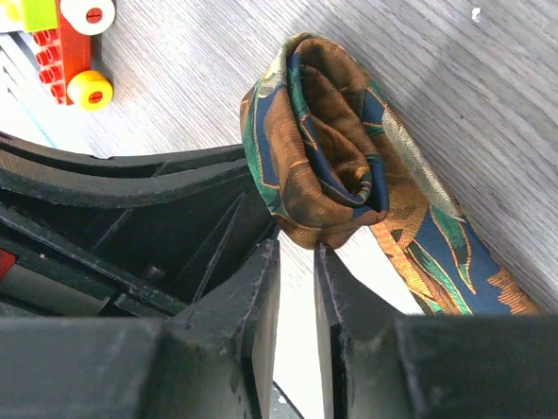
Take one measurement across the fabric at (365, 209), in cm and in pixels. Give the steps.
Actual size: about 4.9 cm
Opposite edges: (314, 247), (428, 164)
Size in the image = sqrt((428 - 314)^2 + (247 - 164)^2) = 141 px
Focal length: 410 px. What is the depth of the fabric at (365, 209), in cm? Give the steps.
Depth = focal length * actual size / size in the image = 410 * 4.9 / 141 = 14.2 cm
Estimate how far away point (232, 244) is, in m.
0.159
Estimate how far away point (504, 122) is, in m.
0.125
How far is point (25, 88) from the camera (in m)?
0.421
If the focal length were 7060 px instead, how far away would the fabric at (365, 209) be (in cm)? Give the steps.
Depth = focal length * actual size / size in the image = 7060 * 4.9 / 141 = 245.3 cm
